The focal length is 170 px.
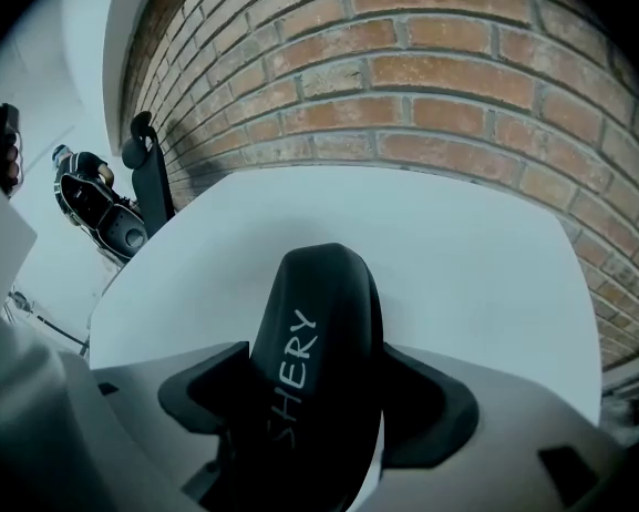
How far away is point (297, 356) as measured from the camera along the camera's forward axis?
0.267 feet

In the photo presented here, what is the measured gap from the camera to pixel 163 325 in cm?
16.1

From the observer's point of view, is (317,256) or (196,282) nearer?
(317,256)

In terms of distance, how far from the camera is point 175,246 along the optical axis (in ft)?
0.897

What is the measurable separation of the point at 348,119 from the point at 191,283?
1.189ft

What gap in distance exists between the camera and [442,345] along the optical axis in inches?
4.12

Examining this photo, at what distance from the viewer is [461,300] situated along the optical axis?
121 mm

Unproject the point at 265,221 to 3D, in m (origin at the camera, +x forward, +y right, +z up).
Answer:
(0.253, -0.085, 0.055)

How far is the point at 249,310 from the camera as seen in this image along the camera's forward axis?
0.518 ft

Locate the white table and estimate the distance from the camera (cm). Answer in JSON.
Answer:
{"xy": [454, 278], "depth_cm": 13.5}

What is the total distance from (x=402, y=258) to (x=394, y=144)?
0.680 ft

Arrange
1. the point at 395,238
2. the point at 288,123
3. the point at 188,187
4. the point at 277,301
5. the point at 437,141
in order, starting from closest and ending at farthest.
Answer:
the point at 277,301 < the point at 395,238 < the point at 437,141 < the point at 288,123 < the point at 188,187

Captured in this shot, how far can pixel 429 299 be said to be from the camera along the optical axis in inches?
5.12

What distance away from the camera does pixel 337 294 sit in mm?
96

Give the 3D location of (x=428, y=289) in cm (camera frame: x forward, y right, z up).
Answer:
(13.6, 9.8, -2.9)

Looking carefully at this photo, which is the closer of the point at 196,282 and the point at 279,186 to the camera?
the point at 196,282

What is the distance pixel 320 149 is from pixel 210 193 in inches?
13.12

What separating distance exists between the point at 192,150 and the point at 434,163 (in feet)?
2.609

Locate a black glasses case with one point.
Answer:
(315, 390)
